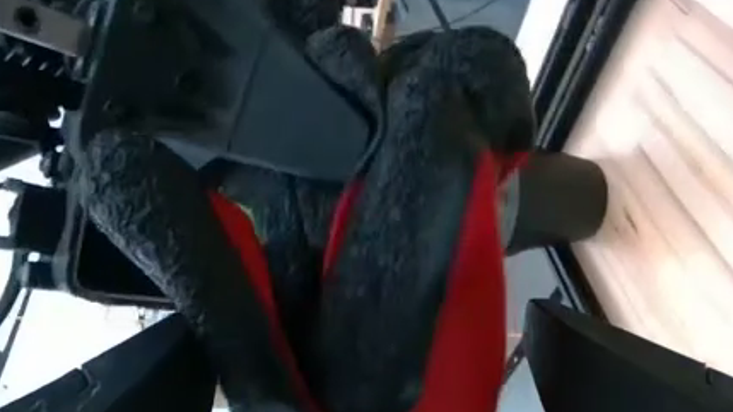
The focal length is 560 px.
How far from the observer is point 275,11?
0.124 metres

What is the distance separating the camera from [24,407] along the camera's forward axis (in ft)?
0.203

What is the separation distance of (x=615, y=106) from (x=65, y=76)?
49.7 centimetres

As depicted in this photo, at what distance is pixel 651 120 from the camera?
19.03 inches

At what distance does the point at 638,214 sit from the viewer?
0.493m

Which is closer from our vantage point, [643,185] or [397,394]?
[397,394]

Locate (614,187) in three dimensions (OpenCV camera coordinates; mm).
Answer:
(226, -17, 526)

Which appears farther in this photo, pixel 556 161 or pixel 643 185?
pixel 556 161

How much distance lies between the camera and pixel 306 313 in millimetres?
101

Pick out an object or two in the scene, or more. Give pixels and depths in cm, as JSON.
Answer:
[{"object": "glove", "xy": [410, 262], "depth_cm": 8.9}]

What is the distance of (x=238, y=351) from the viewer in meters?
0.087

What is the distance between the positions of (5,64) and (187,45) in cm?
5.1

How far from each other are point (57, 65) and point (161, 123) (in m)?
0.037

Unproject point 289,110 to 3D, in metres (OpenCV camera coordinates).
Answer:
(-0.016, -0.020, 0.114)

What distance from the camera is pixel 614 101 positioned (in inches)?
20.98

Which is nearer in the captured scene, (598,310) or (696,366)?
(696,366)

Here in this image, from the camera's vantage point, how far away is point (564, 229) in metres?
0.531

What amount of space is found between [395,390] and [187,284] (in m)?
0.038
